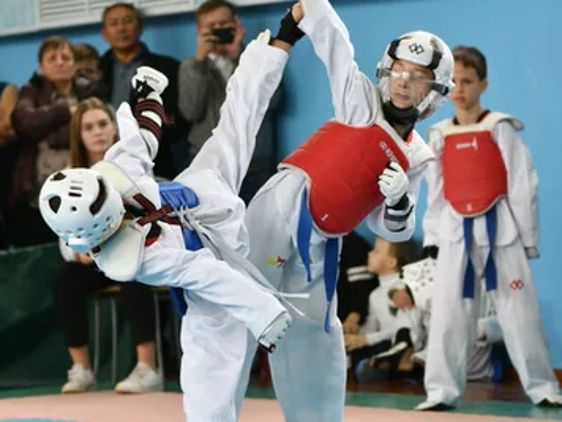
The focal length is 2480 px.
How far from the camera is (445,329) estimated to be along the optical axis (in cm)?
1258

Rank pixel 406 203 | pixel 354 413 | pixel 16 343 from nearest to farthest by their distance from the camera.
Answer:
pixel 406 203, pixel 354 413, pixel 16 343

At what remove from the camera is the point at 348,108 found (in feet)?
29.0

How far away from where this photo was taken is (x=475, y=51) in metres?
12.6

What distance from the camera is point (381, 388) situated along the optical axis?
14.3m

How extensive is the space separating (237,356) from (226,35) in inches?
295

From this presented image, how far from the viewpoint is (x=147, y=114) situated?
8460mm

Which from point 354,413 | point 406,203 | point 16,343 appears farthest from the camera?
point 16,343

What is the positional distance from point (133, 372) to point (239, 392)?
6250 mm

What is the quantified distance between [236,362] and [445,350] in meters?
4.52

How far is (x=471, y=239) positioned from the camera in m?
12.6

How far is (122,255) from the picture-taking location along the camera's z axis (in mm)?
7893

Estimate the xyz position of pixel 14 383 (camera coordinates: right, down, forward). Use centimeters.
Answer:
(-166, 107, 1543)

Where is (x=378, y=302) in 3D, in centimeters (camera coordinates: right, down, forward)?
(58, 55, 1492)

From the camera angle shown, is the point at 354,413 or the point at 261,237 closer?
the point at 261,237

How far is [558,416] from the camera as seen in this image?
463 inches

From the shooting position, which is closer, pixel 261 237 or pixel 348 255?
pixel 261 237

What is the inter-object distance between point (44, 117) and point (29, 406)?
2.38 m

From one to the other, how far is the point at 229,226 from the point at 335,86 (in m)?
0.78

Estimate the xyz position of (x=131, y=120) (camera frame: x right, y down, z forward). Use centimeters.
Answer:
(-50, -30, 833)

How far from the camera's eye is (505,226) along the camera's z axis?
41.2 feet

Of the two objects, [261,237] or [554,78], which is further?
[554,78]

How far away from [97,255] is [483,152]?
4909 millimetres
